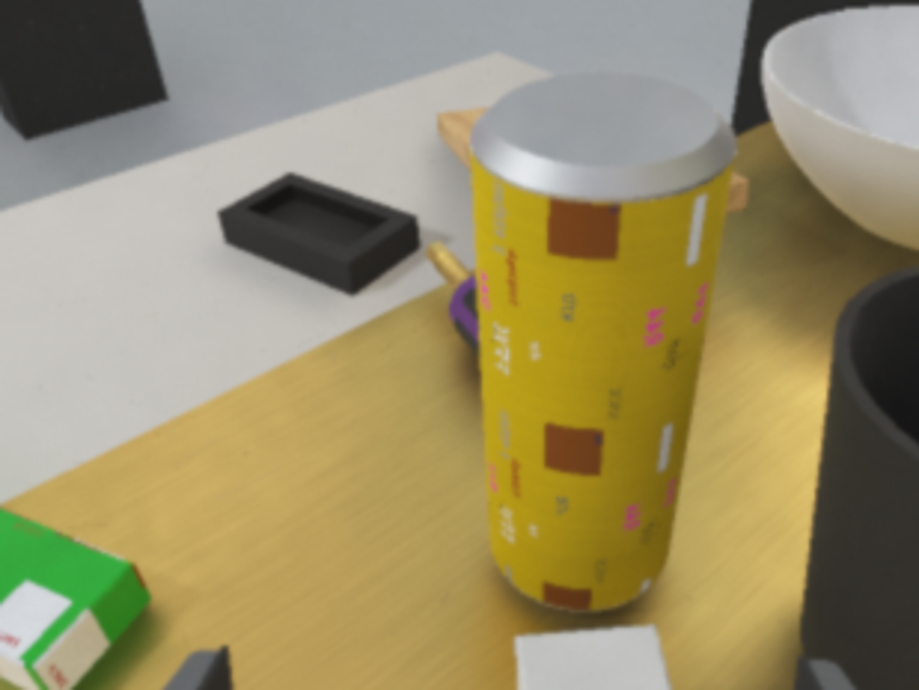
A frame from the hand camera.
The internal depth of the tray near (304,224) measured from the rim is 8mm.
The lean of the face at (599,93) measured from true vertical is 90 deg.
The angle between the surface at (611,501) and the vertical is 0 deg.
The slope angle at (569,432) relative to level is 90 deg.
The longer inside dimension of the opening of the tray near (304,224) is 62mm.
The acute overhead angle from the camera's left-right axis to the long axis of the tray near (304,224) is 37 deg.
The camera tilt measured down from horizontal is 38 deg.
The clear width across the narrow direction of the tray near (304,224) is 28mm.
